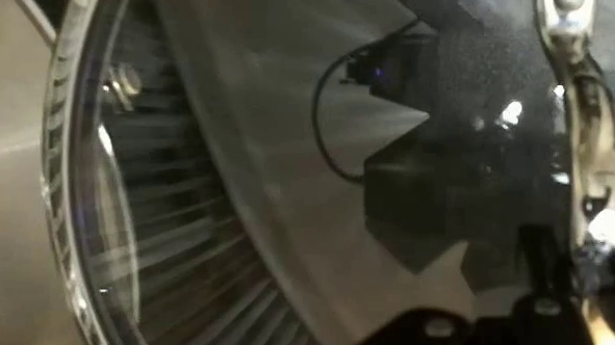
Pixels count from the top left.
How much extra depth does the spot at [36, 231] have over the spot at [596, 271]?
Options: 4 in | 8 in | 6 in | 12 in
8 in
Could you estimate how far the spot at [0, 191] is from the camera?
Options: 56 in | 7 in | 14 in | 28 in
14 in
From the camera, how far is the spot at [15, 169]?
Options: 5 in | 7 in | 10 in | 14 in
14 in
Report the depth value at the spot at [14, 130].
Options: 4 in | 14 in | 24 in | 8 in
14 in
What is the Euclidean distance between the spot at [15, 169] and the spot at [596, 271]?
Options: 7 in | 11 in
11 in
